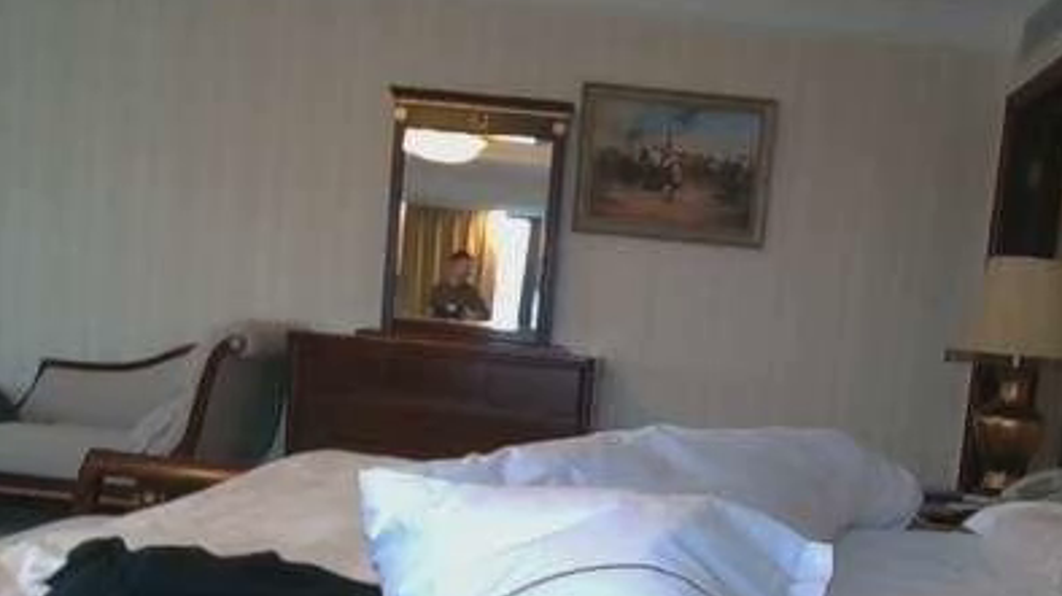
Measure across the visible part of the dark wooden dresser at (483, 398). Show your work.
Real size ≈ 107.3 cm
Edge pixels: (293, 393), (592, 401)
Apparent size = √((592 − 293)² + (401 − 393)²) = 299 px
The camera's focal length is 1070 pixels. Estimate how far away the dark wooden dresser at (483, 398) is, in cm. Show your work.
Depth = focal length × real size / apparent size = 1070 × 107.3 / 299 = 384.0 cm
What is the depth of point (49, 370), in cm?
412.3
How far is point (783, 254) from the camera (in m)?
4.19
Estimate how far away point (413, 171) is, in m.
4.11
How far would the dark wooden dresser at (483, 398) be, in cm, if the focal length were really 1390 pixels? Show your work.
Depth = focal length × real size / apparent size = 1390 × 107.3 / 299 = 498.8 cm
